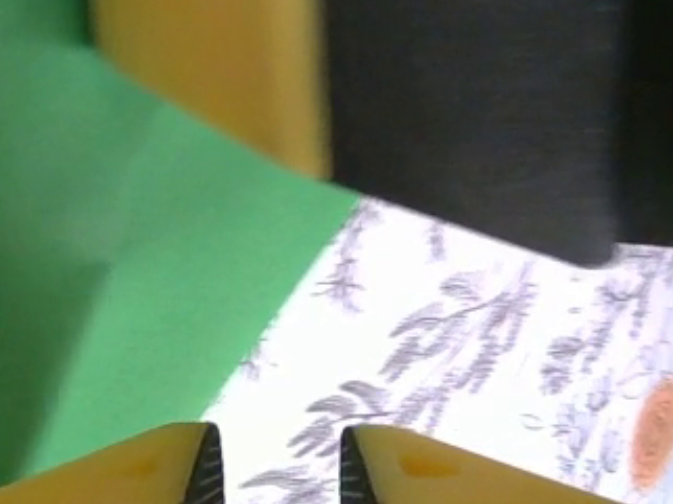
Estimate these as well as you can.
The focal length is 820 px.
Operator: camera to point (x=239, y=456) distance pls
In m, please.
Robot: 0.147
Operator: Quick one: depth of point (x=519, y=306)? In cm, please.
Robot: 20.9
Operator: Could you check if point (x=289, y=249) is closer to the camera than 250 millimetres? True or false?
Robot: True.
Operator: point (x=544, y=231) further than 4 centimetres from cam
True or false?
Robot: True.
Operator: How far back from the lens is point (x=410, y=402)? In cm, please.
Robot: 18.3
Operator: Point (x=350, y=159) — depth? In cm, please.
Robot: 8.8
